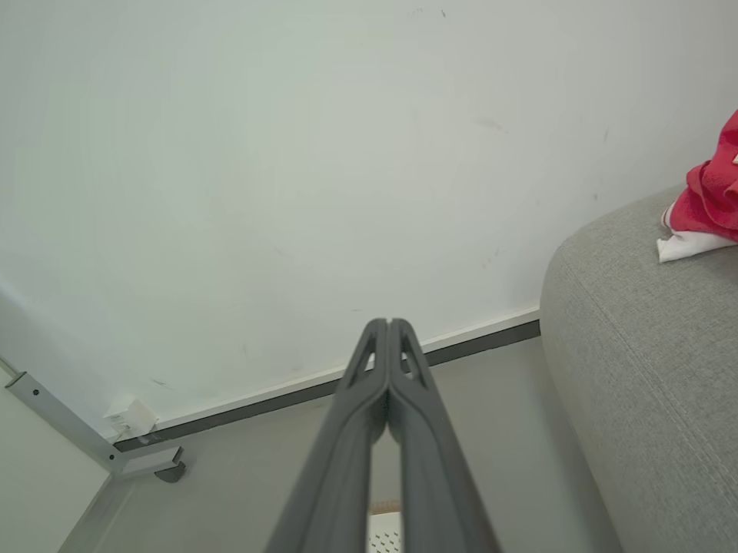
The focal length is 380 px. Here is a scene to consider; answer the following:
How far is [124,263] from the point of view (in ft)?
2.545

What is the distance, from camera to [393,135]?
609mm

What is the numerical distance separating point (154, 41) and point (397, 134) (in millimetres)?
378

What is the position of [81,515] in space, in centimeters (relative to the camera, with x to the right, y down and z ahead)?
(-62.1, 51.3, 76.8)

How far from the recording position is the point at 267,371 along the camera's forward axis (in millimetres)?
888

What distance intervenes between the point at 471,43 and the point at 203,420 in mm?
1021

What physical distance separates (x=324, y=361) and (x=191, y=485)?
0.424 metres

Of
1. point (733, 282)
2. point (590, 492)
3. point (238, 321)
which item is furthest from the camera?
point (238, 321)

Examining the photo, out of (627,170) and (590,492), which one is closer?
(590,492)

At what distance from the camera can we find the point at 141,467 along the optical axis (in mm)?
854

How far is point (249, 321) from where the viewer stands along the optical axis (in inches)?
32.18

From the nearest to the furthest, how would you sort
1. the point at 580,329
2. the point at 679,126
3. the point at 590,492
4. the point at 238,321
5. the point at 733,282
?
the point at 733,282, the point at 580,329, the point at 590,492, the point at 679,126, the point at 238,321

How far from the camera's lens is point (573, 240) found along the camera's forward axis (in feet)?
1.350

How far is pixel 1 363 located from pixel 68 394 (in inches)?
10.82

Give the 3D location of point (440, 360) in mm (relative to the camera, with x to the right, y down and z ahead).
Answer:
(157, 188, 816)

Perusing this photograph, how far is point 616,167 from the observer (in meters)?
0.595

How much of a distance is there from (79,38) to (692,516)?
88.2cm

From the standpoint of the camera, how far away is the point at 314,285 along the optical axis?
0.760 m

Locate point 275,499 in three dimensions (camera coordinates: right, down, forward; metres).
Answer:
(-0.186, 0.437, 0.705)

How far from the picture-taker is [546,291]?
0.432 m

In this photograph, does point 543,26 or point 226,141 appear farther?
point 226,141

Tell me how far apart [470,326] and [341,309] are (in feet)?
0.900

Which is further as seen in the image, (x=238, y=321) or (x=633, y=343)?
(x=238, y=321)
